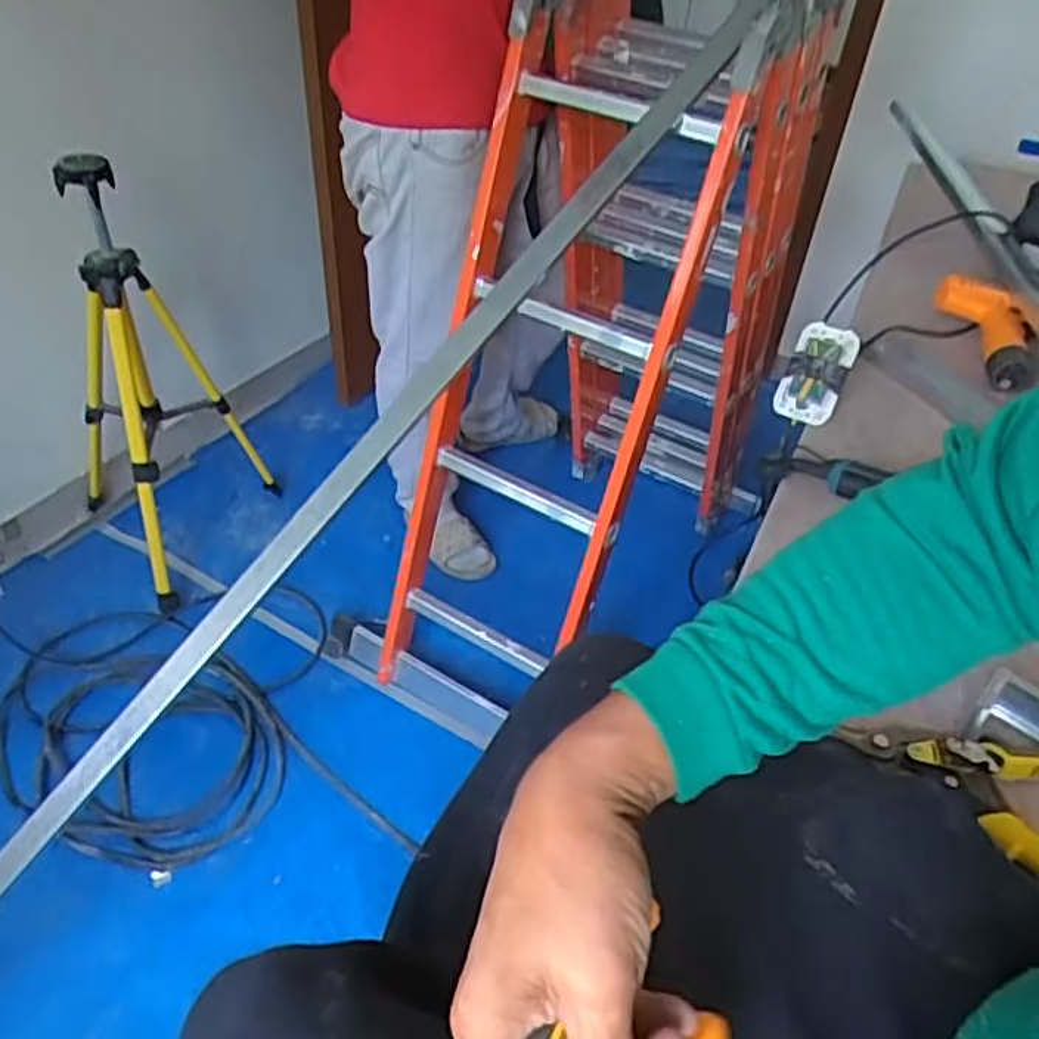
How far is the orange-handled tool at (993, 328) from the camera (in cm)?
109.4
